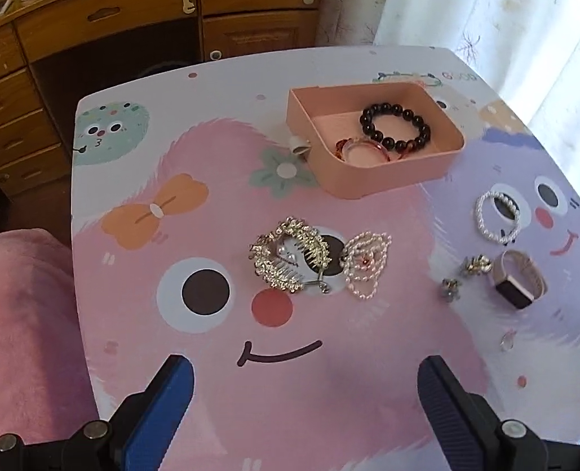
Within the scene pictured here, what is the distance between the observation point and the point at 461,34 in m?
0.54

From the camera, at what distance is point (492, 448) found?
0.06m

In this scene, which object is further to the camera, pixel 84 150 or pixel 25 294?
pixel 25 294

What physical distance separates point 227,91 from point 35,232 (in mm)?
446

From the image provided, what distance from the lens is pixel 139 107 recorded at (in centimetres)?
40.7

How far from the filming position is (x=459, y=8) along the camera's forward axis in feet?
1.68

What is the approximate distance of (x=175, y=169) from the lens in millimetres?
356

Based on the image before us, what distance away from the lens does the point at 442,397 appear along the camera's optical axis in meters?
0.09

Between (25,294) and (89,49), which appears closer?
(25,294)

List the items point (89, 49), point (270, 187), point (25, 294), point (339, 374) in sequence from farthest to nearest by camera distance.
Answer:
point (89, 49) → point (25, 294) → point (270, 187) → point (339, 374)

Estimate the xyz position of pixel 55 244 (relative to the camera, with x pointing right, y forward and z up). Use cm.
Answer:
(-44.7, 55.0, -0.9)

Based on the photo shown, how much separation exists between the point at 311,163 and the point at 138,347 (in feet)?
0.81

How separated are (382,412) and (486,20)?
634 millimetres

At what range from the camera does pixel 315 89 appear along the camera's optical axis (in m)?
0.37

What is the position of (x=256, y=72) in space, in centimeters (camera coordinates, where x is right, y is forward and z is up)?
(-4.9, 45.6, 23.3)

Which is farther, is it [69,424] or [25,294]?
[25,294]

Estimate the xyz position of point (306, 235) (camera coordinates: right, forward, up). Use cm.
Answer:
(1.6, 32.2, 0.0)

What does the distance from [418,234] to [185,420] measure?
11.00 inches

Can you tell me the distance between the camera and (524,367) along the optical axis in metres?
0.27

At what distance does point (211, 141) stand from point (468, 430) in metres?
0.37

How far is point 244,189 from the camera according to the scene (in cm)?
34.8

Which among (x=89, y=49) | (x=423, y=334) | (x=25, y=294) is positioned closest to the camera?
(x=423, y=334)

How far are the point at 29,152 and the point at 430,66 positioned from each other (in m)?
1.18
